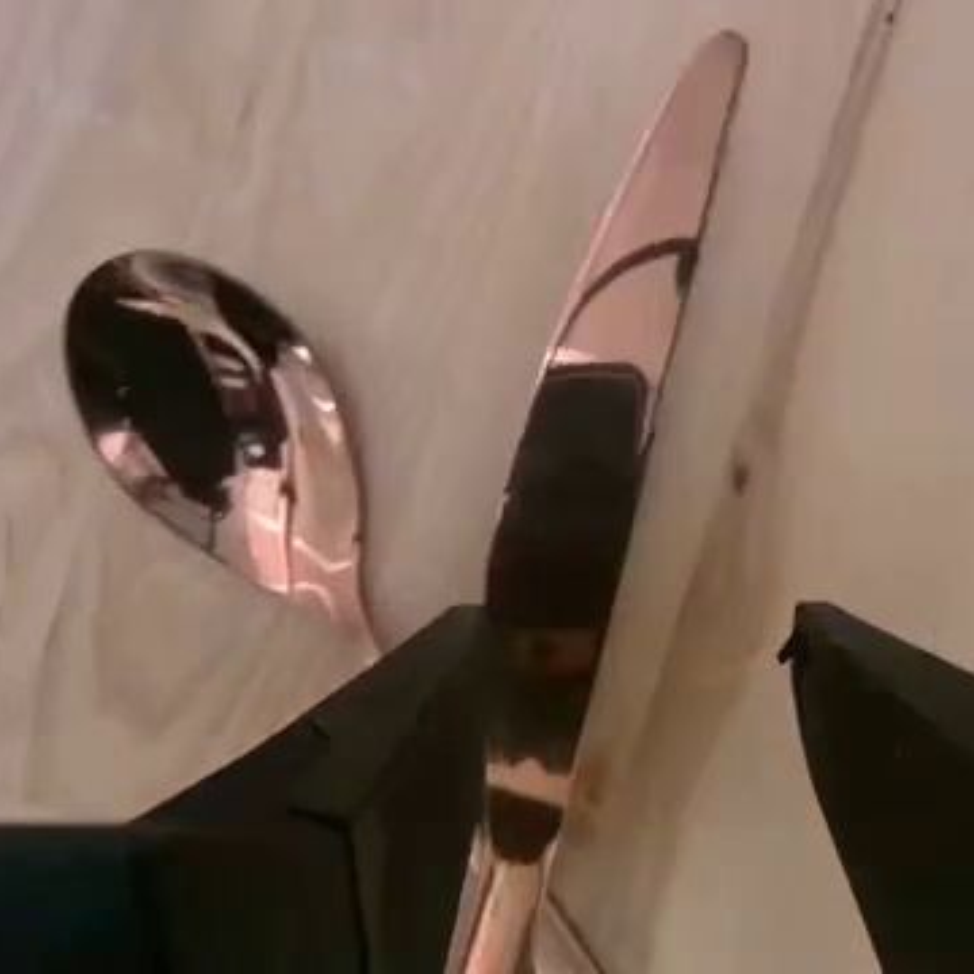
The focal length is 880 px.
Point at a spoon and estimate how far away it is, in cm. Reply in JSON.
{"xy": [209, 420], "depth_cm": 12.9}
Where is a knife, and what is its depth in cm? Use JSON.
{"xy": [585, 461], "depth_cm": 12.7}
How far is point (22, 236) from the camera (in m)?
0.14
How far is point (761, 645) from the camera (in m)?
0.14
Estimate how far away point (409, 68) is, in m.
0.14
